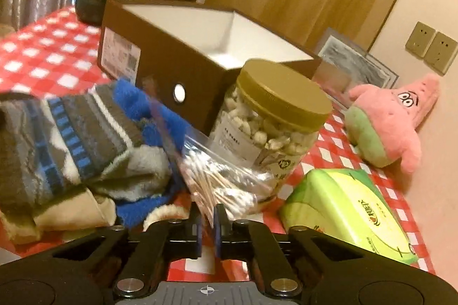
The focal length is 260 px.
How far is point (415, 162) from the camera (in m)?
0.371
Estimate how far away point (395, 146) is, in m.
0.398
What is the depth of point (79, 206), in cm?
18.8
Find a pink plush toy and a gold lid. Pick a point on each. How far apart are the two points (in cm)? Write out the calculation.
Pink plush toy: at (383, 120), depth ~ 40.8 cm
Gold lid: at (274, 90), depth ~ 19.9 cm
Gap in the image plane ~ 27.6 cm
Depth gap = 40.8 - 19.9 = 20.9 cm
Distance = sqrt(gap in the image plane**2 + depth gap**2) = sqrt(27.6**2 + 20.9**2) = 34.6 cm
